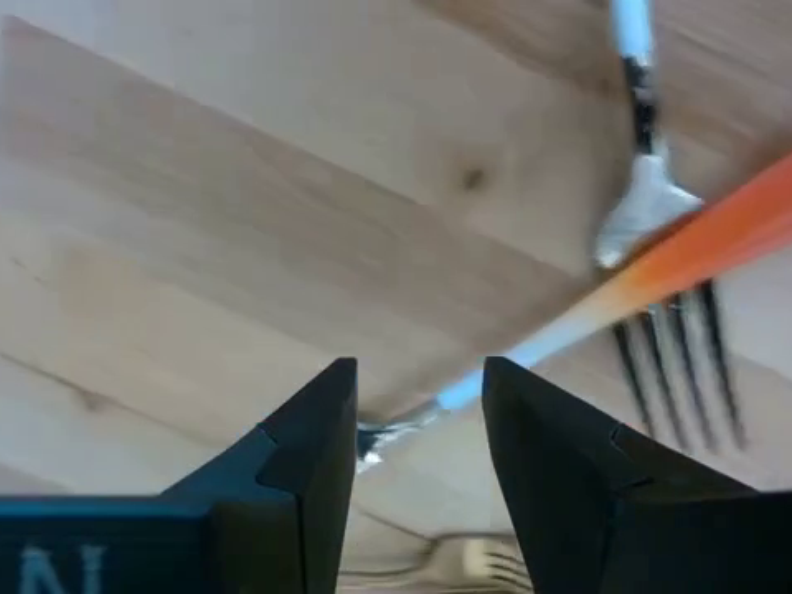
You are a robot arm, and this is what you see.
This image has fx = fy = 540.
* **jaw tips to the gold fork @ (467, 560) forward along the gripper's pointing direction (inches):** 1.3
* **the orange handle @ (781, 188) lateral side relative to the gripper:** right
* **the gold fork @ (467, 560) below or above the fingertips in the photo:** below
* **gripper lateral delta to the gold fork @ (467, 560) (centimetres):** right 1.6
